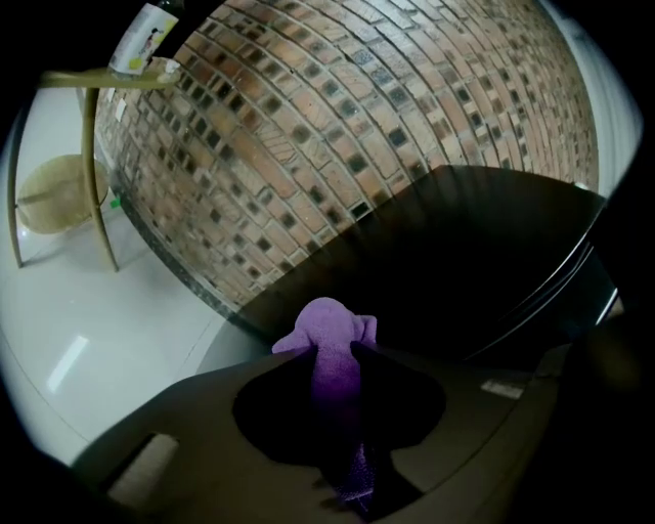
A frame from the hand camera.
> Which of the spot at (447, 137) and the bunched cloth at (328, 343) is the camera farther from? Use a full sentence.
Between the spot at (447, 137) and the bunched cloth at (328, 343), the greater distance from the camera belongs to the spot at (447, 137).
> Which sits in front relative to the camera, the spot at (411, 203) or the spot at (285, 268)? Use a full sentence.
Of the spot at (285, 268) and the spot at (411, 203), the one nearer the lens is the spot at (411, 203).
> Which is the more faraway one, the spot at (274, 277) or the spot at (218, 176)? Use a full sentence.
Of the spot at (274, 277) and the spot at (218, 176), the camera is farther from the spot at (274, 277).
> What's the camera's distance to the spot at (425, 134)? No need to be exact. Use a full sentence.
The distance between the lens and the spot at (425, 134) is 280 millimetres.
